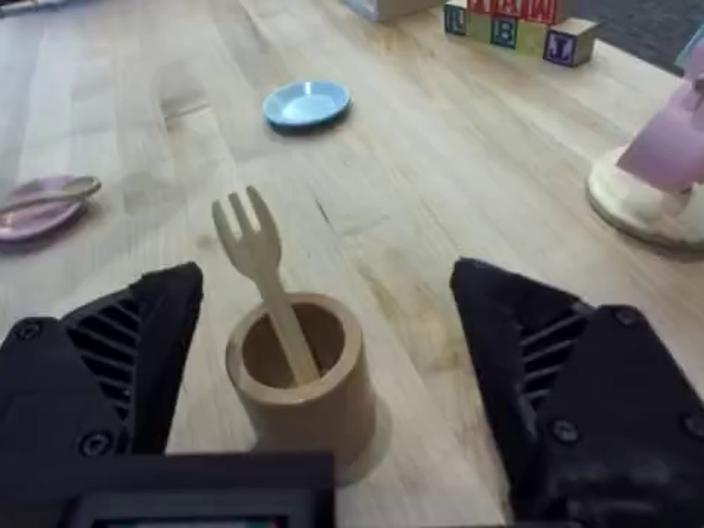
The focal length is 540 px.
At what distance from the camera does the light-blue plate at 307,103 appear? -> It's 0.483 m away.
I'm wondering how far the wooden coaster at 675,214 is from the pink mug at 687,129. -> ~0.070 m
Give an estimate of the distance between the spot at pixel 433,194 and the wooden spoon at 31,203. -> Looks like 0.303 m.
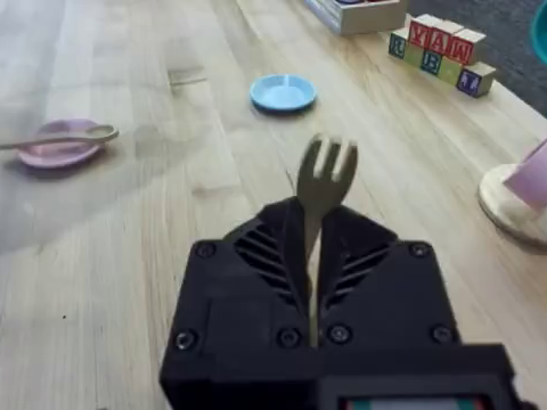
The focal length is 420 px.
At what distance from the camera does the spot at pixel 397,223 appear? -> It's 0.346 m away.
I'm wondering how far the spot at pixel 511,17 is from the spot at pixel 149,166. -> ~3.305 m
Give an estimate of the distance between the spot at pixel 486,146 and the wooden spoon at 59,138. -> Looks like 0.428 m.
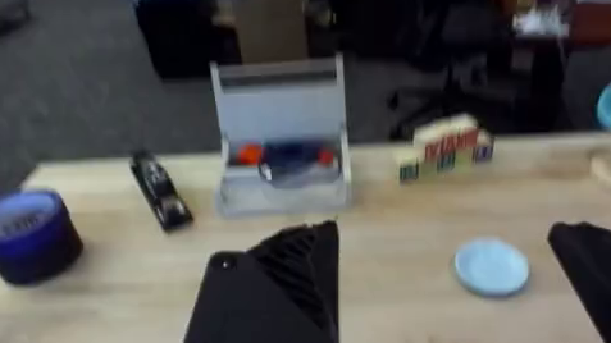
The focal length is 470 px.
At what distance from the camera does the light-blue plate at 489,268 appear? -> It's 0.507 m away.
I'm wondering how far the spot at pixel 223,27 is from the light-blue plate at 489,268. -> ~3.115 m
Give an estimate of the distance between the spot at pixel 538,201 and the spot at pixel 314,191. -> Looks like 0.297 m.
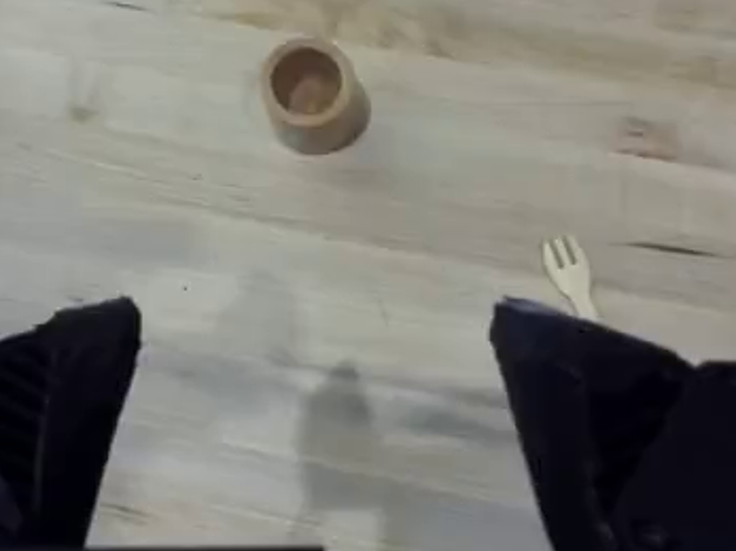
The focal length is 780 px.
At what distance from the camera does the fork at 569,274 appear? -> It's 0.510 m away.
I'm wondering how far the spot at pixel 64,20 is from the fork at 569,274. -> ~0.390 m
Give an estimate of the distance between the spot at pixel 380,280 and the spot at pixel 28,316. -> Looks like 0.237 m.
